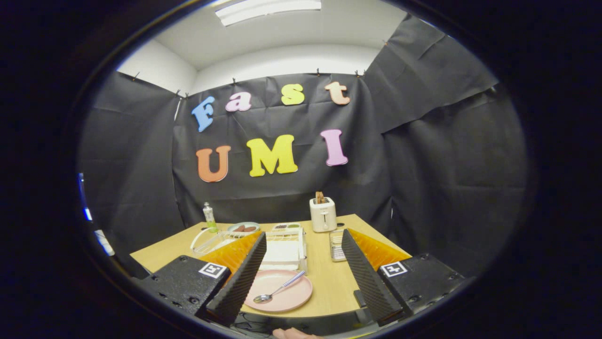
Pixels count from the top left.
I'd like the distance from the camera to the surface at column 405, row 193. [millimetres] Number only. 849
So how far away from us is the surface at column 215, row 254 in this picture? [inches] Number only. 3.4
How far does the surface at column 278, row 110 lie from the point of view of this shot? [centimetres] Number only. 105.0
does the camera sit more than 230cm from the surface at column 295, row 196 Nope
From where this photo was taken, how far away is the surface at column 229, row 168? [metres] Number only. 0.996
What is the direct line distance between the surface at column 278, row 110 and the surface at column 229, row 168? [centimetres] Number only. 61.6
